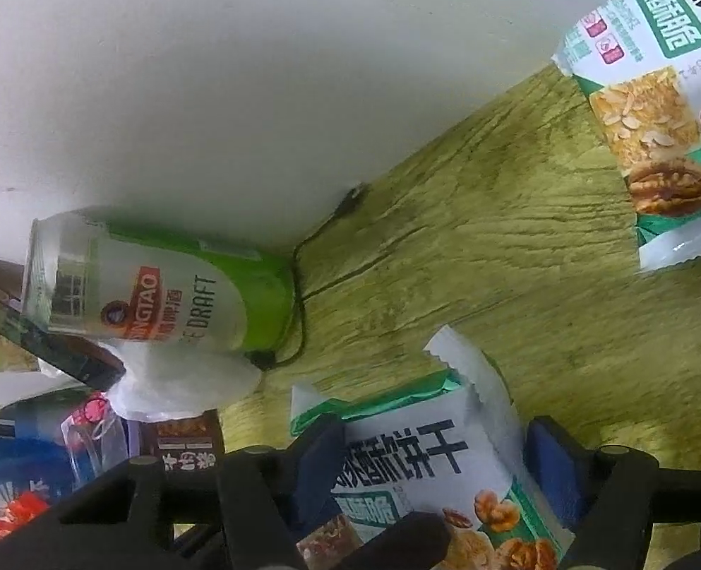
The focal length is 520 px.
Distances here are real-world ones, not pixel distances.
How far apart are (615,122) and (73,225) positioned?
25.1 centimetres

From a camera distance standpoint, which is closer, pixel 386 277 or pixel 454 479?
pixel 454 479

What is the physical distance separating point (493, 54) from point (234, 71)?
4.13 inches

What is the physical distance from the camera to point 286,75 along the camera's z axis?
0.20m

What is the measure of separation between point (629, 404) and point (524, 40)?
0.15m

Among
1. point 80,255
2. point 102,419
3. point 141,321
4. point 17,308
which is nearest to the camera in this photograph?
point 80,255

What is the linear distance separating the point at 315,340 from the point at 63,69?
0.20 meters

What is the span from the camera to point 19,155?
8.55 inches

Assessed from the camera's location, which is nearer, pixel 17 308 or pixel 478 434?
pixel 478 434

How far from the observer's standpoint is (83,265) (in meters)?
0.24

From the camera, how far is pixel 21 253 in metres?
0.30

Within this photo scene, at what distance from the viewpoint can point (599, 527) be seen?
63 mm

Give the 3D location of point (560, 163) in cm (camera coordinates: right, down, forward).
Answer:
(8.1, -4.9, 19.3)

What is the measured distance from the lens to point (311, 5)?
0.17 meters

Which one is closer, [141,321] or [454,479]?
[454,479]

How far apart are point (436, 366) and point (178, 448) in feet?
0.77

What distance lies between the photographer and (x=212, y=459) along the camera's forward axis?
1.259 feet

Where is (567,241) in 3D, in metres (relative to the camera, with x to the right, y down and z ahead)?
(0.081, -0.017, 0.187)

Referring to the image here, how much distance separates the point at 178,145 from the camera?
0.765ft

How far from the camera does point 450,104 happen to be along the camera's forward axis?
0.23 meters

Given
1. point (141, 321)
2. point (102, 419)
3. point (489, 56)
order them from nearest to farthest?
point (489, 56) → point (141, 321) → point (102, 419)

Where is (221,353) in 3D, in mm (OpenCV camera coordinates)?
(-84, 43, 332)

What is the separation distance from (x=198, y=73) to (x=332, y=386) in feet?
0.58
